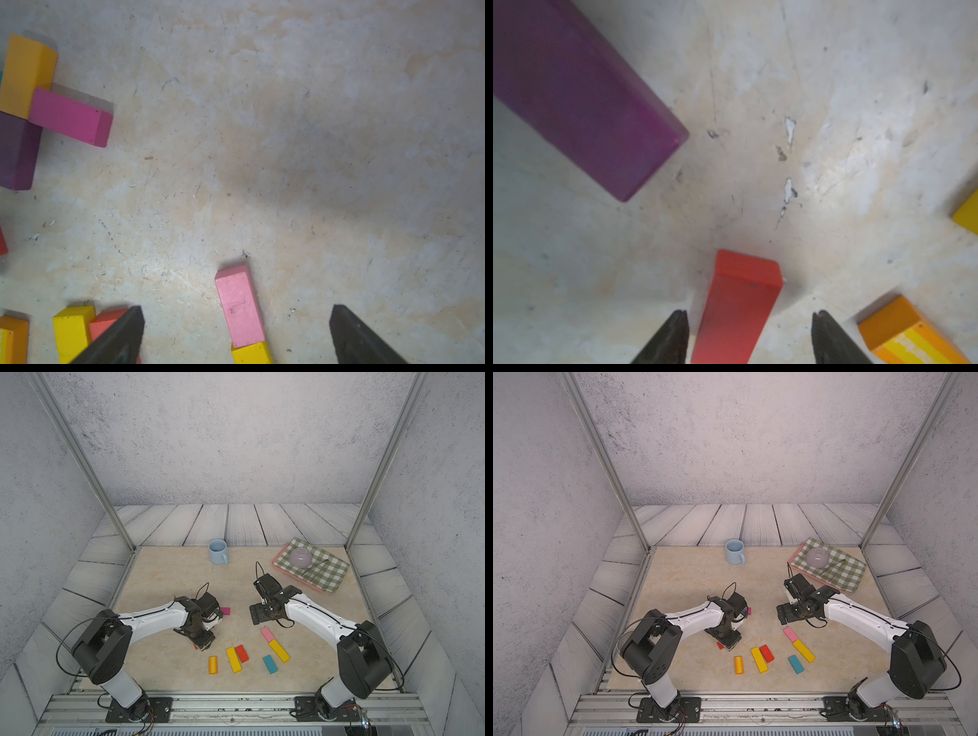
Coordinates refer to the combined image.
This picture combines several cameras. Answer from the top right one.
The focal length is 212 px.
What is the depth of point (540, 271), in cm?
9.3
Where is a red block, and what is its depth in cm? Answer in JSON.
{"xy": [737, 311], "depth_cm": 8.7}
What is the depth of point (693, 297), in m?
0.102
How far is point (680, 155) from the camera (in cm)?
7.4
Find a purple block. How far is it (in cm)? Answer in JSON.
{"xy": [565, 91], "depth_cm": 5.5}
